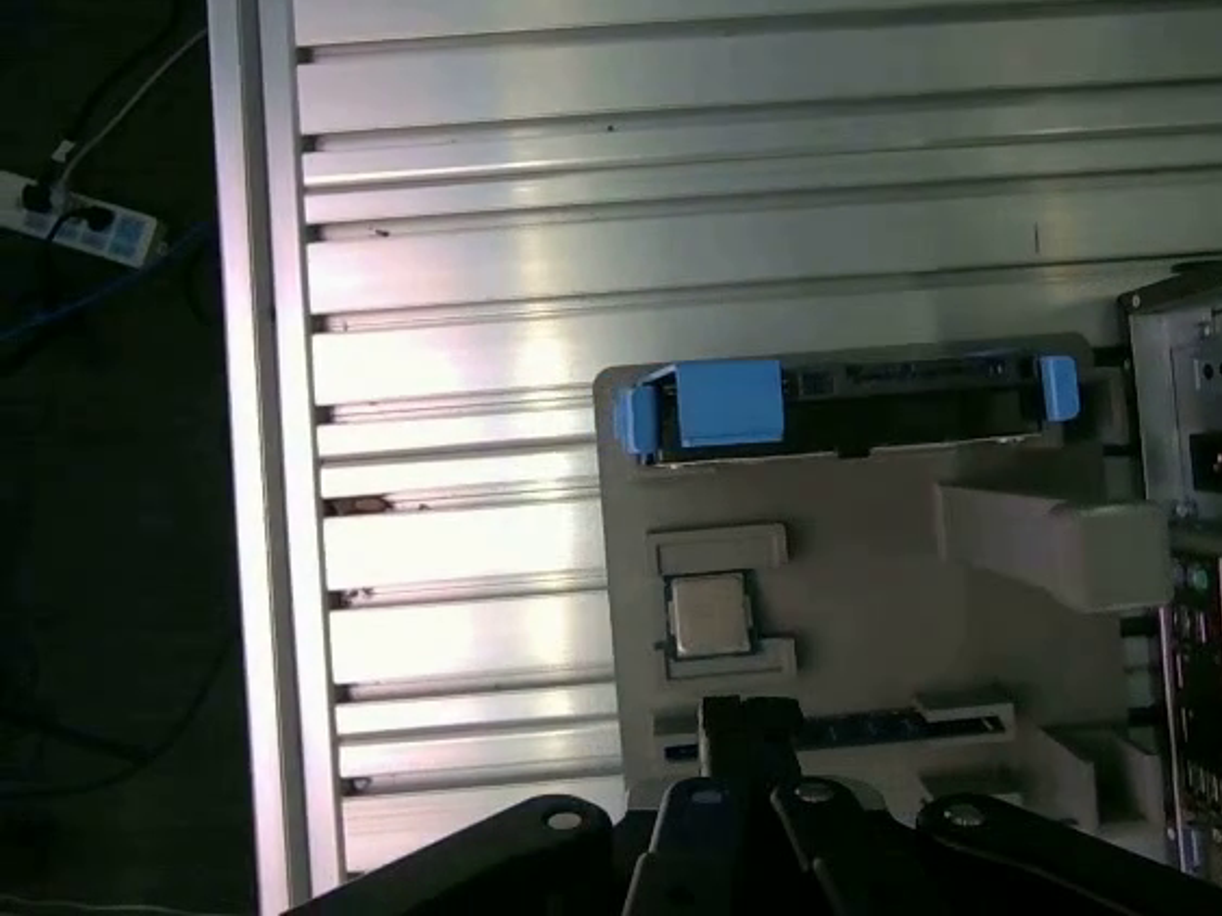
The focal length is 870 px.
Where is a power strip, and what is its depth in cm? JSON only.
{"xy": [126, 242], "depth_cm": 118.6}
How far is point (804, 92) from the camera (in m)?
0.384
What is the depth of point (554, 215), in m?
0.381
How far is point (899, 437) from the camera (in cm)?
22.1
